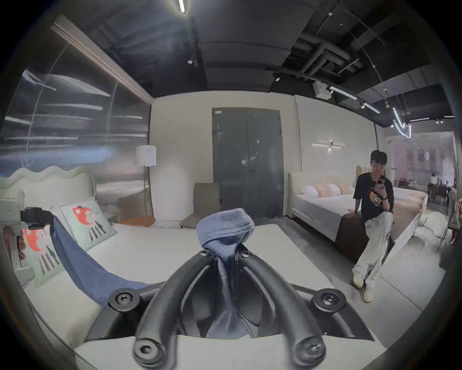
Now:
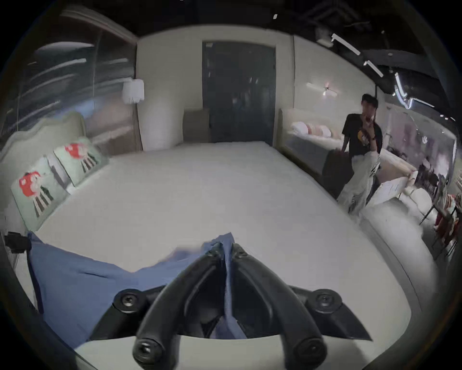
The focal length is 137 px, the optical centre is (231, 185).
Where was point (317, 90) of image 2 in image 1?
[322, 147]
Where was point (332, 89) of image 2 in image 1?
[336, 144]
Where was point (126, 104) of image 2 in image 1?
[138, 166]
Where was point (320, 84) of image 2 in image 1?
[325, 140]
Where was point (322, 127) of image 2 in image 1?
[331, 186]
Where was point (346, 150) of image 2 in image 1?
[359, 210]
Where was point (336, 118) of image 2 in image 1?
[343, 171]
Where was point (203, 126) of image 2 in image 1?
[214, 201]
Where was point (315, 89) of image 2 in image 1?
[320, 146]
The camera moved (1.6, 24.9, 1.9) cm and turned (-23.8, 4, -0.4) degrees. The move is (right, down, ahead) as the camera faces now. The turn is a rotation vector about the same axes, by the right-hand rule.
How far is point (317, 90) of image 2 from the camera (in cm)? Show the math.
Same point in image 1: (322, 147)
Lens distortion: too large to triangulate
Depth by eye ≈ 218.8 cm
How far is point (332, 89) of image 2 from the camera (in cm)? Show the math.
Same point in image 1: (336, 144)
Lens distortion: too large to triangulate
Depth by eye ≈ 215.0 cm
